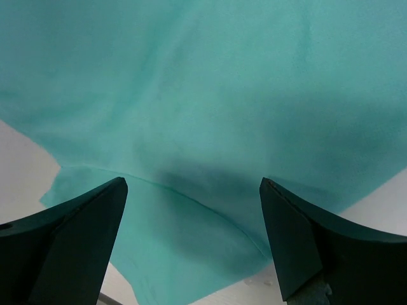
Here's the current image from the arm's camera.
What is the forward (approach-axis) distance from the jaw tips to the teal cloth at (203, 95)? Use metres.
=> 0.051 m
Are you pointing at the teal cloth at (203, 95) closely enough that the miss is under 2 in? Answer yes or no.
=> yes
